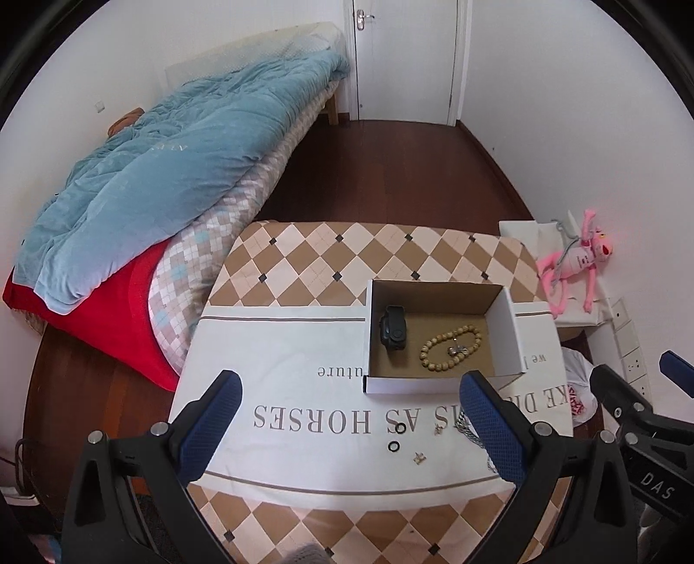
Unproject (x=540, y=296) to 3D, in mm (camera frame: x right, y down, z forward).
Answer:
(324, 3, 367)

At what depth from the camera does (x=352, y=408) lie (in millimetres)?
295

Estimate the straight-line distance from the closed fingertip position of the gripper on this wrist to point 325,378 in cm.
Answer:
20.1

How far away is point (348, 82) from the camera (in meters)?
1.64

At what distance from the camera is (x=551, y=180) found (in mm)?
827

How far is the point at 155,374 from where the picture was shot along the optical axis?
1.545 feet

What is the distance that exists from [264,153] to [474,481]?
0.78 metres

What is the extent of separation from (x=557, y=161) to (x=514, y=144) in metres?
0.42

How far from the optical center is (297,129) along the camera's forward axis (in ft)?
2.85

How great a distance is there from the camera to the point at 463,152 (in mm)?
1580

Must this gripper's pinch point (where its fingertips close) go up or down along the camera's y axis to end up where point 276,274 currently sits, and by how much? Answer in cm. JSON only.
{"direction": "up", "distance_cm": 6.8}

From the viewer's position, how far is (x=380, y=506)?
8.83 inches

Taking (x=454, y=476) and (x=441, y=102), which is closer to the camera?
(x=454, y=476)

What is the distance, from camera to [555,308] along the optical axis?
1.798 ft

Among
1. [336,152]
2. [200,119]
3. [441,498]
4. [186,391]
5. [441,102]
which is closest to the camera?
[441,498]

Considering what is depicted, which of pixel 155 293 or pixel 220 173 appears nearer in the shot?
pixel 155 293

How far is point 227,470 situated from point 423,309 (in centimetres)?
33.0

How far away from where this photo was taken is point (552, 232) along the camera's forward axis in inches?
29.80

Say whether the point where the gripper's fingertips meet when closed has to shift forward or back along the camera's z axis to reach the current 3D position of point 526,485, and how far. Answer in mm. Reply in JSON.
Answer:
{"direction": "back", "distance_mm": 88}

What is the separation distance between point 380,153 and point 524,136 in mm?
913

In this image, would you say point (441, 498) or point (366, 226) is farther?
point (366, 226)

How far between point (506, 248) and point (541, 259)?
45.8 centimetres

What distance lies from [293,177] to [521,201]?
126.6 centimetres

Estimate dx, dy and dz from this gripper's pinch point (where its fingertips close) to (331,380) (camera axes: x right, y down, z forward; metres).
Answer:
(-0.021, 0.071, 0.185)

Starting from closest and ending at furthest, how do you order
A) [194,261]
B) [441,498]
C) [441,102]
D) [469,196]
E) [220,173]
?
[441,498], [194,261], [220,173], [469,196], [441,102]

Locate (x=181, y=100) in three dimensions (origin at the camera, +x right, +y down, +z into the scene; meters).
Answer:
(-1.120, -1.300, 1.143)

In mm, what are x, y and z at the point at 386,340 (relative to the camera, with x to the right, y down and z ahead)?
(43, 52, 298)
